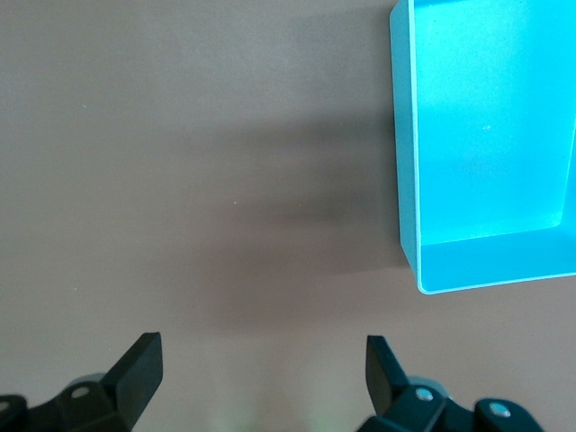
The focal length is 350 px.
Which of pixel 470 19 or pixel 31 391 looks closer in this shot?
pixel 470 19

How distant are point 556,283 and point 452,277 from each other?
0.743 feet

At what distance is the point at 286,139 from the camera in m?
0.437

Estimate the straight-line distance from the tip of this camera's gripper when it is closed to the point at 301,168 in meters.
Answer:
0.313

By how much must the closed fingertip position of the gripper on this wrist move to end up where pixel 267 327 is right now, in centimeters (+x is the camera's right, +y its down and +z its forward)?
(-2.4, 11.1, 37.9)

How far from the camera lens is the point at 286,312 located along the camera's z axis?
1.747ft

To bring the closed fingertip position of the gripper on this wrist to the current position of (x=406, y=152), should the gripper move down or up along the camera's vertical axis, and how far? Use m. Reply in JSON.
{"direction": "up", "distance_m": 0.131}

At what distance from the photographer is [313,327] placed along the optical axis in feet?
1.779

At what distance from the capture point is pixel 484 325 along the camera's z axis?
0.541 metres

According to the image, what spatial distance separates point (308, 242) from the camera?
19.25 inches

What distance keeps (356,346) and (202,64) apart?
463 millimetres

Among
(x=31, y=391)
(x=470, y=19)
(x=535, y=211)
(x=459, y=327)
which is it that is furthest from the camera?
(x=31, y=391)

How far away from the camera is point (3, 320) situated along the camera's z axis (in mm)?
539

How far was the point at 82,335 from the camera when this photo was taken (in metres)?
0.549

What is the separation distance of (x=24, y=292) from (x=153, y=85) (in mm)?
376

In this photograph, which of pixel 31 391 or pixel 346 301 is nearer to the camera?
pixel 346 301

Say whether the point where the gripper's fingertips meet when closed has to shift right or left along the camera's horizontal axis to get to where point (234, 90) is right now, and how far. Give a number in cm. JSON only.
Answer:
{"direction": "left", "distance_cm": 5.6}

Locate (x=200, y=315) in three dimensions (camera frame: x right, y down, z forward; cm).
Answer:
(-13.8, 15.1, 53.4)

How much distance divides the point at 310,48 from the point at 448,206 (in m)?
0.271

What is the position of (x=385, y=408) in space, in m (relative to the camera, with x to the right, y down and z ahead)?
(0.033, 0.065, 0.119)

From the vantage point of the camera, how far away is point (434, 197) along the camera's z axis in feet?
1.519

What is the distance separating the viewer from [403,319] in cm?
53.6

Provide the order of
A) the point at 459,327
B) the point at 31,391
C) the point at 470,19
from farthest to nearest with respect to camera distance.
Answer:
1. the point at 31,391
2. the point at 459,327
3. the point at 470,19

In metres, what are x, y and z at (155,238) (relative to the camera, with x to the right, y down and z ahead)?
(-0.189, 0.030, 0.487)

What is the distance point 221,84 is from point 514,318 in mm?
547

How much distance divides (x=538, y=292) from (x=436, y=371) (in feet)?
0.664

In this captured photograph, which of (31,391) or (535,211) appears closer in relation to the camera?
(535,211)
